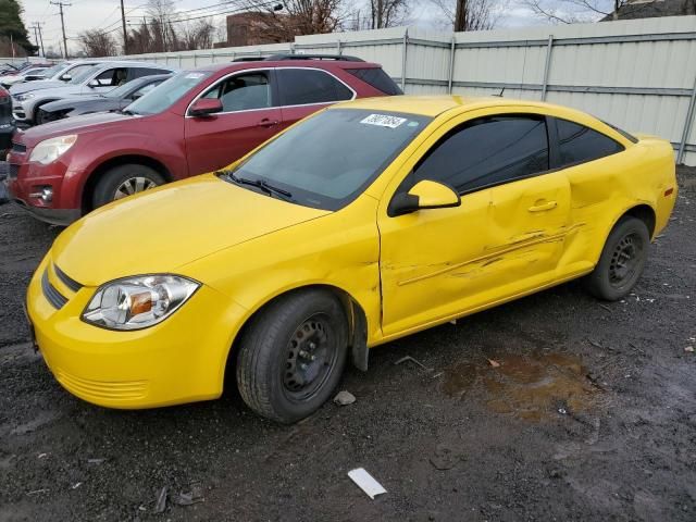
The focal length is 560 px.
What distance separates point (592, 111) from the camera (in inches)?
452

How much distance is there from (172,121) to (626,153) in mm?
4327

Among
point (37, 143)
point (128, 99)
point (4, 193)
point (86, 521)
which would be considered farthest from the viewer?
point (128, 99)

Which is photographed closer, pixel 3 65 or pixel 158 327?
pixel 158 327

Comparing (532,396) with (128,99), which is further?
(128,99)

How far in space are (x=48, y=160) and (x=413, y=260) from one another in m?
4.03

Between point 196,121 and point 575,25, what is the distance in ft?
28.9

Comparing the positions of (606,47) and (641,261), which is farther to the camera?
(606,47)

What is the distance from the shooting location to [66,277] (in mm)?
2785

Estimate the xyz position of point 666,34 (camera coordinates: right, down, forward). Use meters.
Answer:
(5.63, -4.01, 10.00)

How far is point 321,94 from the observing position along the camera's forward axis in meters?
6.84

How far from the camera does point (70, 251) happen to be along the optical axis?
116 inches

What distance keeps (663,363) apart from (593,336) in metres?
0.49

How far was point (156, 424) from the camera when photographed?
2916mm

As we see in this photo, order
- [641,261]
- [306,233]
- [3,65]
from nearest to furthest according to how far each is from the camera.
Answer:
[306,233], [641,261], [3,65]

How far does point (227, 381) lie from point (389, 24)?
3705 cm

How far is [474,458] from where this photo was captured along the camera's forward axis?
8.95 ft

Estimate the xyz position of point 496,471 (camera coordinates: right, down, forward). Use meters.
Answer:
(0.69, 0.98, 2.64)

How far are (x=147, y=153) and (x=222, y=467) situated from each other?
395 cm

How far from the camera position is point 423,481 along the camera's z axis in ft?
8.41

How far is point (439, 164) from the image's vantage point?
3.32 metres

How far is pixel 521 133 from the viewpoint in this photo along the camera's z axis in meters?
3.79

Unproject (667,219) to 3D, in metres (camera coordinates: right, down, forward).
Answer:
(2.73, -0.36, 4.83)
